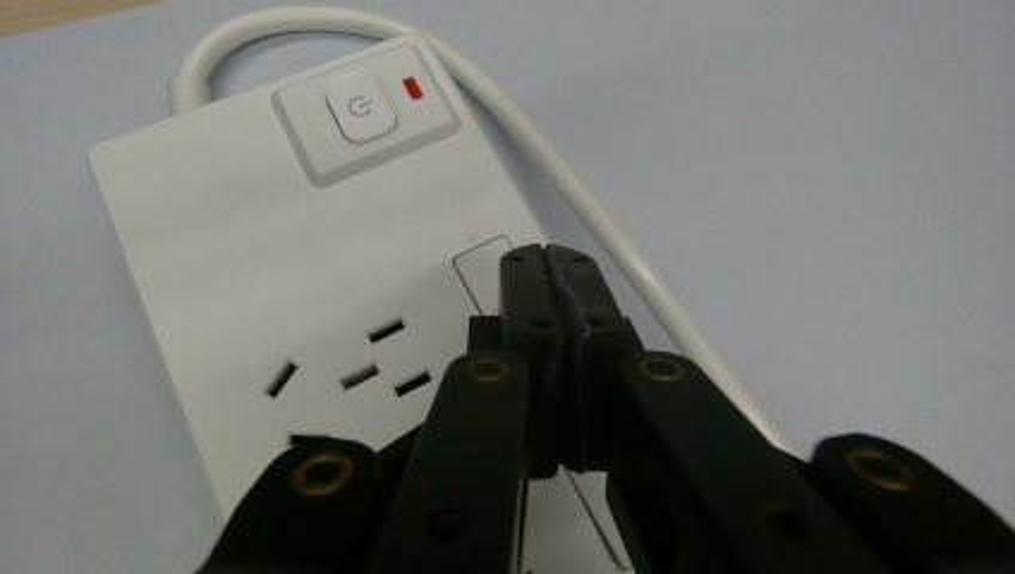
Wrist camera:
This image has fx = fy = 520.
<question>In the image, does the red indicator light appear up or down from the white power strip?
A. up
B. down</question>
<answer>A.</answer>
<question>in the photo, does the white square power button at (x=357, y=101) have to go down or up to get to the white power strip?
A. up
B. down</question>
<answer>B.</answer>
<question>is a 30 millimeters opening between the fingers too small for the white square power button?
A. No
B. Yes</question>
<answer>A.</answer>
